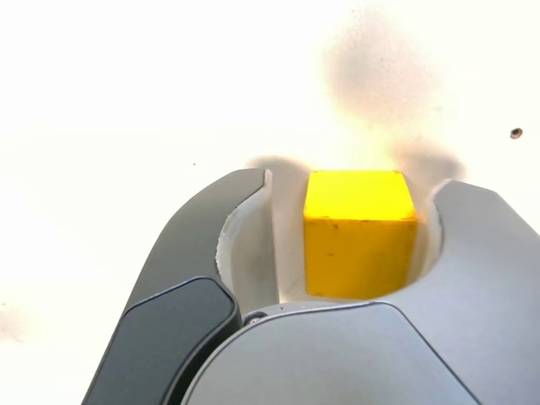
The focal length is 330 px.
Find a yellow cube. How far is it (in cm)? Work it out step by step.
Location: (360, 219)
Edge pixels: (304, 234), (415, 234)
Size in the image = 415 − 304 = 111 px
True size ≈ 3.8 cm
Distance = focal length × true size / size in the image = 330 × 3.8 / 111 = 11.3 cm
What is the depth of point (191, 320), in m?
0.07
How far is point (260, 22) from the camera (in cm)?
12.4
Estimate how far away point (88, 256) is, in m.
0.21
